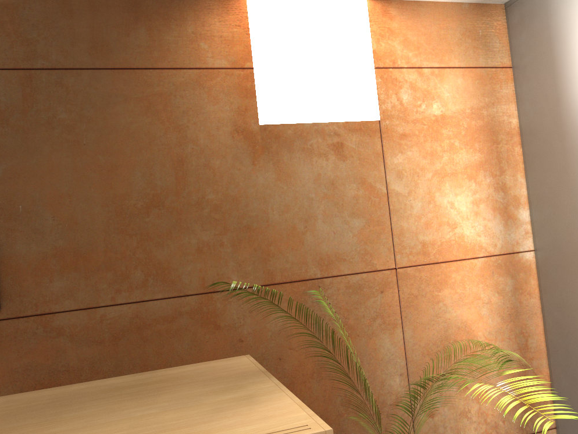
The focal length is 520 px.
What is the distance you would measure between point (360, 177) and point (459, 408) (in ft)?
4.01

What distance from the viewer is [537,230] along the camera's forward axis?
8.68ft

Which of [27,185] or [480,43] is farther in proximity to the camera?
[480,43]

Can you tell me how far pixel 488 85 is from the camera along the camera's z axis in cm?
267

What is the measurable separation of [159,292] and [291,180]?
76 cm

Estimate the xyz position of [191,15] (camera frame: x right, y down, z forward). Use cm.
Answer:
(-43, -88, 226)

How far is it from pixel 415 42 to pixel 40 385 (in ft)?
7.45

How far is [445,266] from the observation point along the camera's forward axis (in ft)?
8.29

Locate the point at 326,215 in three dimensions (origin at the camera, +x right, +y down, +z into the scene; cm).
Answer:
(17, -1, 237)

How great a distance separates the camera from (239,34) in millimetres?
2316

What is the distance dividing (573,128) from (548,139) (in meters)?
0.15

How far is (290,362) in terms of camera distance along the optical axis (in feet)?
7.46

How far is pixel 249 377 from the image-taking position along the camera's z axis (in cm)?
185

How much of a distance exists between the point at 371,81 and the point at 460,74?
48 cm

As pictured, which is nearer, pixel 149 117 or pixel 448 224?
pixel 149 117

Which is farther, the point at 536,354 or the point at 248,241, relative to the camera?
the point at 536,354

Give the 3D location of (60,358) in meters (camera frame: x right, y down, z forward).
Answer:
(-0.89, 0.55, 2.02)

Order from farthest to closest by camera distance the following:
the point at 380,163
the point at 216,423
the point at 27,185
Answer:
1. the point at 380,163
2. the point at 27,185
3. the point at 216,423

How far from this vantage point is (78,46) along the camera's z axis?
212cm

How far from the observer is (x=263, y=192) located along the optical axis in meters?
2.30

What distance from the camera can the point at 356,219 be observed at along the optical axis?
7.91ft

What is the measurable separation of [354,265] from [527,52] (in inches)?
55.4

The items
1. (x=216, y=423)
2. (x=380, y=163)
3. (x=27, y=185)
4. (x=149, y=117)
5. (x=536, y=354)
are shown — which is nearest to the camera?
(x=216, y=423)
